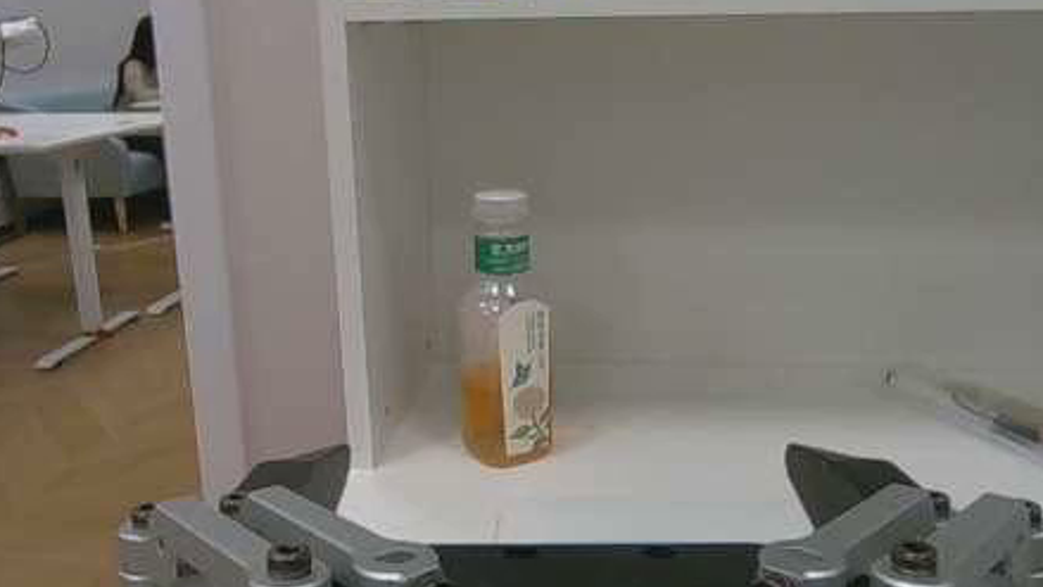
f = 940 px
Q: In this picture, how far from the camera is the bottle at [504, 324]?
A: ~67.2 cm
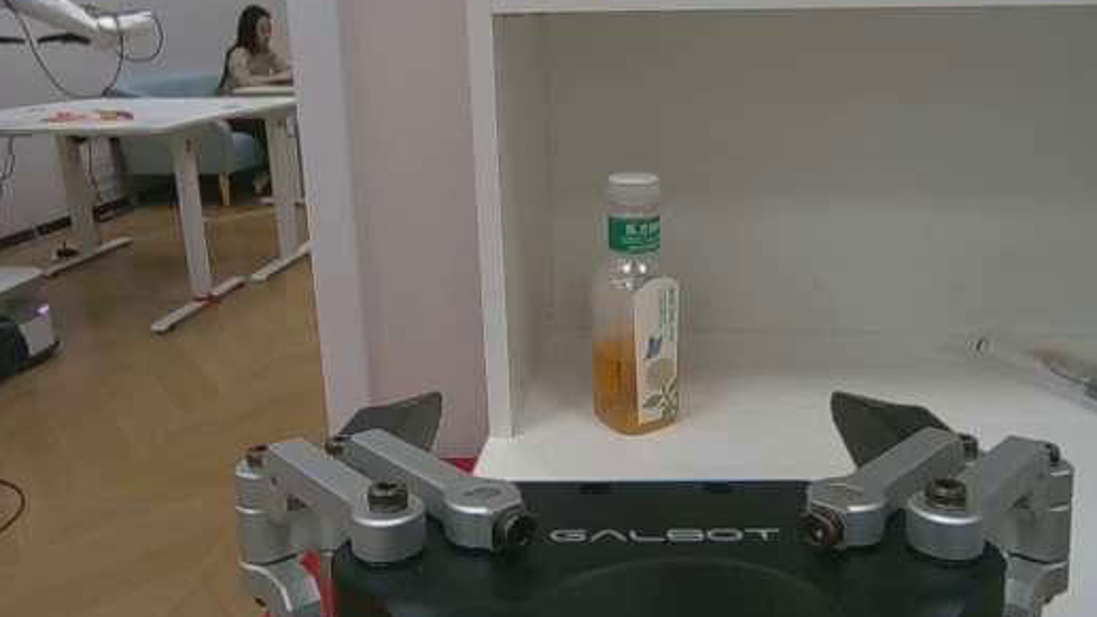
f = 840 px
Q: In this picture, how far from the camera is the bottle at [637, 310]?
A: ~63.6 cm
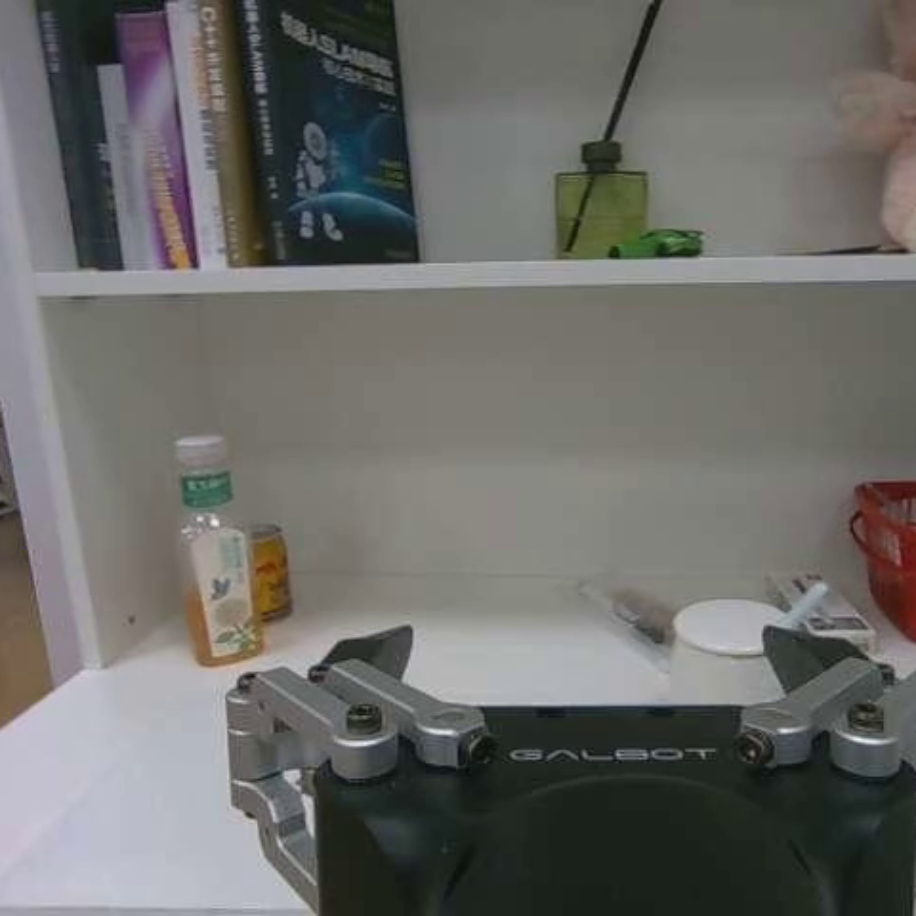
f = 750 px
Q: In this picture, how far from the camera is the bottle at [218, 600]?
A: ~66.0 cm
